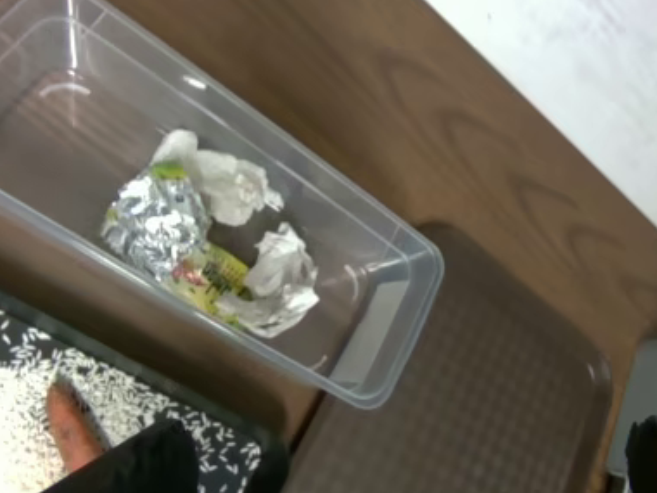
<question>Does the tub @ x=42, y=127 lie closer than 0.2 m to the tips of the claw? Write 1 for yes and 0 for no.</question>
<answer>0</answer>
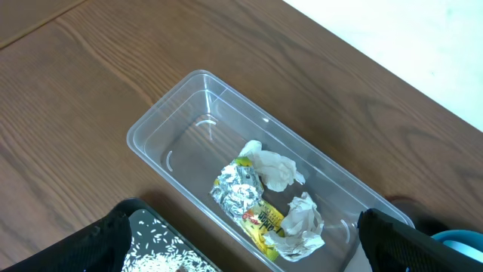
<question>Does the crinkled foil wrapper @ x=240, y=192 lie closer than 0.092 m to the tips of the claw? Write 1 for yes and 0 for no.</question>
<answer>0</answer>
